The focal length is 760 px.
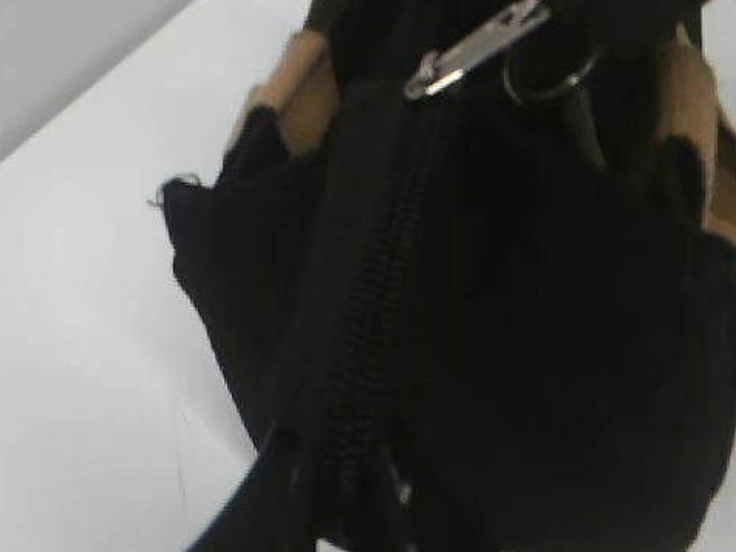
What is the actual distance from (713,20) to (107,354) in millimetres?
331

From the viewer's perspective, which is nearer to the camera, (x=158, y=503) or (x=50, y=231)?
(x=158, y=503)

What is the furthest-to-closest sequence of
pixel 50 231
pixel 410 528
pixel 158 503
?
1. pixel 50 231
2. pixel 158 503
3. pixel 410 528

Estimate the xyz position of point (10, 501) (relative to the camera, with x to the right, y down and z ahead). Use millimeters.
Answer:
(-157, 99, 329)

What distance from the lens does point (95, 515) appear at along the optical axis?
318 millimetres

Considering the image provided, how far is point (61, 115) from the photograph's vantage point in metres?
0.446

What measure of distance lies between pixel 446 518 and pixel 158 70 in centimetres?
41.1

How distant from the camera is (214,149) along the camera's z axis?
1.332 ft

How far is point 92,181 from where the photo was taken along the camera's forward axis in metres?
0.412

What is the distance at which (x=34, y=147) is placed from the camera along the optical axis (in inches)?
17.07

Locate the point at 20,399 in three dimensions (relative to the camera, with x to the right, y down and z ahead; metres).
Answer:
(-0.163, 0.058, 0.352)

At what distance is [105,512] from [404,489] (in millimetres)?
264

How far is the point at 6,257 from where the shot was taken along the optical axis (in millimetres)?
396

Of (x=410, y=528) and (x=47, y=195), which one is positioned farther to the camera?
(x=47, y=195)

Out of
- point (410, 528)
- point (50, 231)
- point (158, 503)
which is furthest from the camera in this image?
point (50, 231)

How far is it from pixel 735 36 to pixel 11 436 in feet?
1.257

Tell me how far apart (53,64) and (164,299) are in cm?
19.3

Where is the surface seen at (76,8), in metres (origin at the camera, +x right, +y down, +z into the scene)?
(-0.175, -0.161, 0.450)

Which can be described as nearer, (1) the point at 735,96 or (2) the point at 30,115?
(1) the point at 735,96

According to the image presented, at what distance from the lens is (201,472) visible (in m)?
0.319

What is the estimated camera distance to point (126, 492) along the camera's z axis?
1.051 ft

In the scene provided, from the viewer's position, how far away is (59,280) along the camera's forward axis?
38.2 centimetres

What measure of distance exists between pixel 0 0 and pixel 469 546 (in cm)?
43.4
